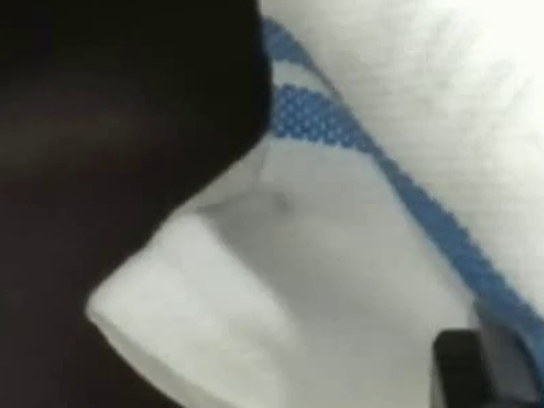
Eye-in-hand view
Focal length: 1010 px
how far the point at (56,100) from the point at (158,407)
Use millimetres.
72 millimetres
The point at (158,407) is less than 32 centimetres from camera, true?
yes
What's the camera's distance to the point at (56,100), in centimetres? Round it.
22 centimetres
